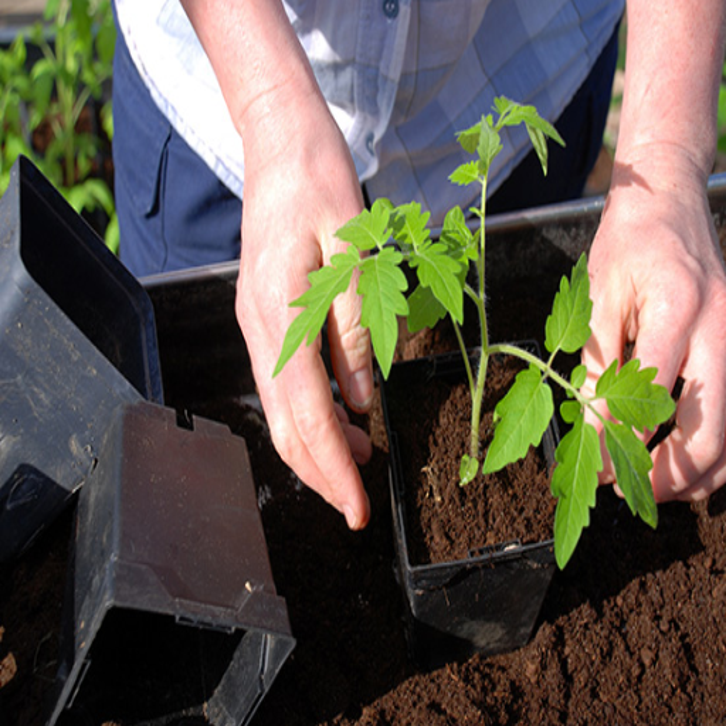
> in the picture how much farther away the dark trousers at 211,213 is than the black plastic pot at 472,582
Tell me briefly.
The dark trousers at 211,213 sits 0.187 metres further back.
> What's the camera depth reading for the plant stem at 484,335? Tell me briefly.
It's 0.576 metres away.
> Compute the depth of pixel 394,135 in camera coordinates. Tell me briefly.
It's roughly 0.724 metres from the lens.
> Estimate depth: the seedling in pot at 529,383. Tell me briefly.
I'd say 0.536 metres.
